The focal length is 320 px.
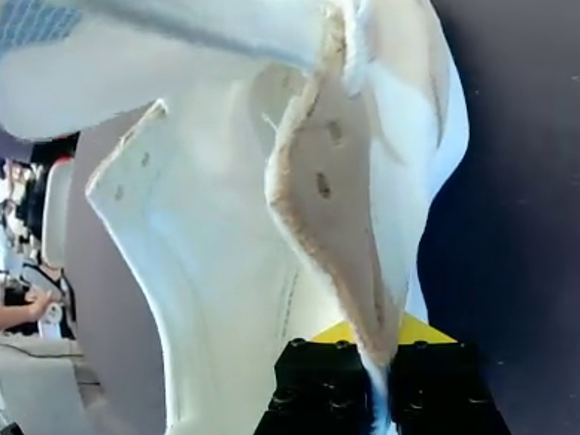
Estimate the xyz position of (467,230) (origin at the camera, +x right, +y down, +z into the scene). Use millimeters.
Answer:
(83, 7, 131)

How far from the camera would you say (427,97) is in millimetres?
95

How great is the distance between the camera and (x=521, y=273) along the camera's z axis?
11.3 cm

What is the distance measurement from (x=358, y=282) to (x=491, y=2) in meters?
0.179

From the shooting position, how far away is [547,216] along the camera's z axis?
10.7cm

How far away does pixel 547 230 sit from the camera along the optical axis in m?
0.106

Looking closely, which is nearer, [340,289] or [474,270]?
[340,289]

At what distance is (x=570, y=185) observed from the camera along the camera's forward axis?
0.328 feet

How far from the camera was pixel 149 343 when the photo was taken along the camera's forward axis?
0.318m

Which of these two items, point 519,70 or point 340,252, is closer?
point 340,252

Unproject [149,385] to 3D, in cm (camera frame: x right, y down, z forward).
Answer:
(-19.1, 20.5, 32.8)

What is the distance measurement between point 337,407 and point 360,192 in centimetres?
5.8

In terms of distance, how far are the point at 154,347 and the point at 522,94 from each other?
0.394 m

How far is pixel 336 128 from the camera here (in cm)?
8.4

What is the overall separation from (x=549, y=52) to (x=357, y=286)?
156 mm

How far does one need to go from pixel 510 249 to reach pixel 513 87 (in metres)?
0.084

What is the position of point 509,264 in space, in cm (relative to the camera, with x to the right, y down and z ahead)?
(9.9, 2.4, 11.8)

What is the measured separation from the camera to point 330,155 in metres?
0.082

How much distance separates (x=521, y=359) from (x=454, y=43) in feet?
0.575

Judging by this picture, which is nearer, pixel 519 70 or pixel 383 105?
pixel 383 105

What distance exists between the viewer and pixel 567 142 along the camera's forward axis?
0.330ft
